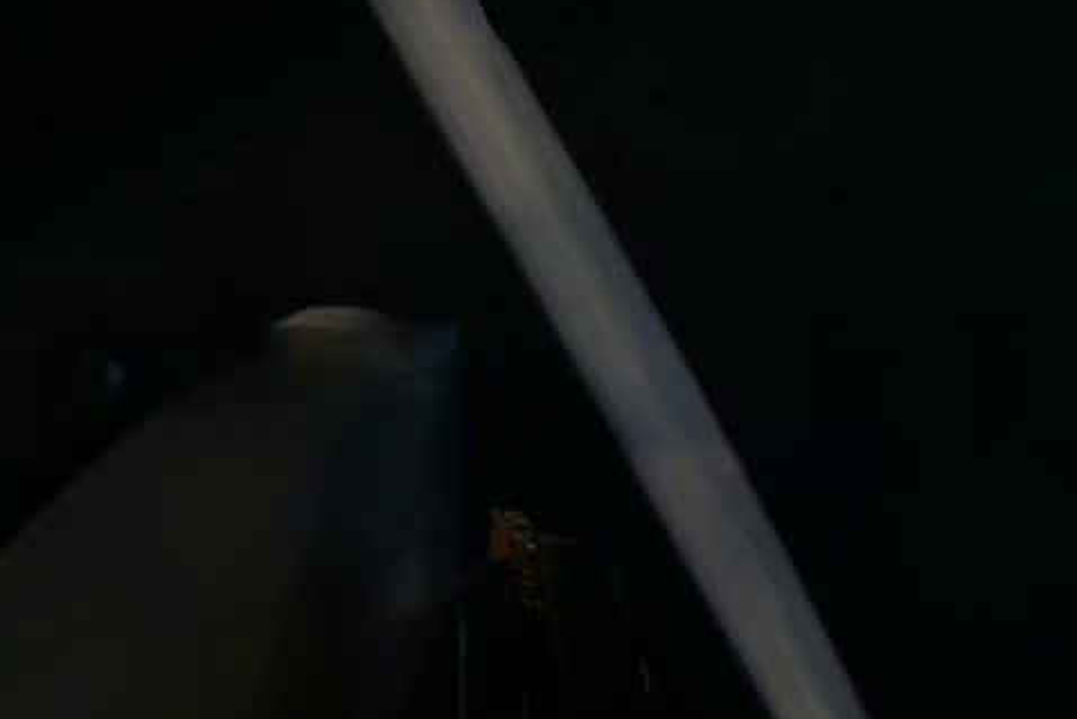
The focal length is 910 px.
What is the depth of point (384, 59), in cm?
59.9
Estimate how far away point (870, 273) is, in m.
0.589
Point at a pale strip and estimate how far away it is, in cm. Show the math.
Location: (632, 415)
Opposite edges: (635, 474), (720, 426)
Size in the image = √((720 - 635)² + (474 - 426)²) = 98 px
Real size ≈ 6.6 cm
Depth = focal length × real size / size in the image = 910 × 6.6 / 98 = 61.3 cm
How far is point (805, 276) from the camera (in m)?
0.595
